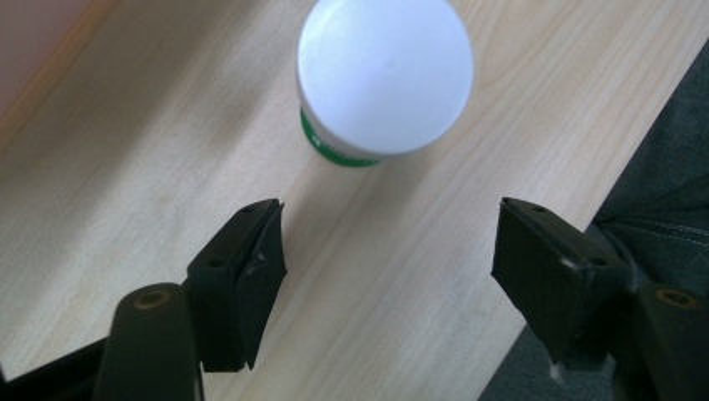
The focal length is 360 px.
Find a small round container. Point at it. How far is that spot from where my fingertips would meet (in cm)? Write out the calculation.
Where the fingertips would meet: pixel (385, 224), depth ≈ 11.4 cm
Small round container: pixel (385, 49), depth ≈ 7.7 cm
Forward = object depth - fingertip depth = 7.7 - 11.4 = -3.7 cm
Right of the fingertips ≈ -0.3 cm
Down from the fingertips ≈ -4.0 cm
Straight-line distance = √(forward² + right² + down²) = √((-3.7)² + (-0.3)² + (-4.0)²) = 5.5 cm
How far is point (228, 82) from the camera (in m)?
0.126
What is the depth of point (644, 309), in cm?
6.1
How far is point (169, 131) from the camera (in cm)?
12.4
